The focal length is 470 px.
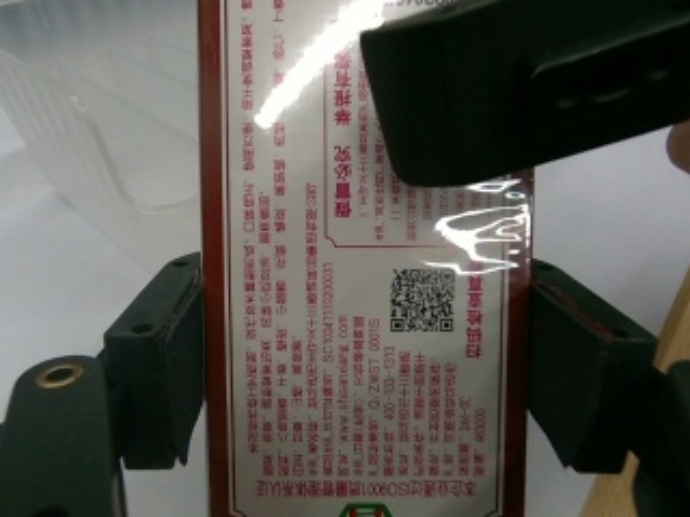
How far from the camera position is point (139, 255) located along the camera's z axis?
212 millimetres

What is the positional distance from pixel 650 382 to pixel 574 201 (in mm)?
238

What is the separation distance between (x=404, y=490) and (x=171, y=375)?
4.6 cm

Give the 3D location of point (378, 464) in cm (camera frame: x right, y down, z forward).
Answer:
(0.6, 3.5, 8.1)

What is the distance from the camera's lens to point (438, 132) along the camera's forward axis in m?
0.066

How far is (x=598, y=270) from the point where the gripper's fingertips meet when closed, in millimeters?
179

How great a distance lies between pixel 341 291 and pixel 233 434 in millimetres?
31

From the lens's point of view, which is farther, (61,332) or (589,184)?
(589,184)

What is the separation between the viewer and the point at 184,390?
0.070m

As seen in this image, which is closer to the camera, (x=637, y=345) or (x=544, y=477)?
(x=637, y=345)

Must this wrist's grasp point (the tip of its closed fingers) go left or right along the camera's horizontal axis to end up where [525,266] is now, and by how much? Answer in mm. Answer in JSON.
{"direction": "right", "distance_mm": 28}

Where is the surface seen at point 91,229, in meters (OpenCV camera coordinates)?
(-0.135, -0.016, 0.239)

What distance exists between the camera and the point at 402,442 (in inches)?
3.19

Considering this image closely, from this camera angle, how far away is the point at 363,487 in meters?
0.081

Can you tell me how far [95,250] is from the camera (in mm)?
228

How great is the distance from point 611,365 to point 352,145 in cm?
4.9

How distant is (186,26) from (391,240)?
0.889 feet

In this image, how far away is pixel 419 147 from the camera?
6.9 centimetres

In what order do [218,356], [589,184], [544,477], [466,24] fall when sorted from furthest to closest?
[589,184], [544,477], [218,356], [466,24]

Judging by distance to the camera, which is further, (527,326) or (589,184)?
(589,184)

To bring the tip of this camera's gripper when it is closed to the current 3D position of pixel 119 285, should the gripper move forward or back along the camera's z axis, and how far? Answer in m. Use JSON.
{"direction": "forward", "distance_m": 0.100}

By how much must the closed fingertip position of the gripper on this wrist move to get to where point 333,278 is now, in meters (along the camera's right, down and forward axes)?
(-0.004, -0.004, -0.036)

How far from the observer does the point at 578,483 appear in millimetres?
166

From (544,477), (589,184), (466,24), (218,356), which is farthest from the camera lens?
(589,184)

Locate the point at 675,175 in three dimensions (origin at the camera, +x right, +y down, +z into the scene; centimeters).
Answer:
(20.7, -5.2, 30.7)

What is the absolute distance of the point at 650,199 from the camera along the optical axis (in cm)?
28.7

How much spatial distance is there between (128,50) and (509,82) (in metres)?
0.265
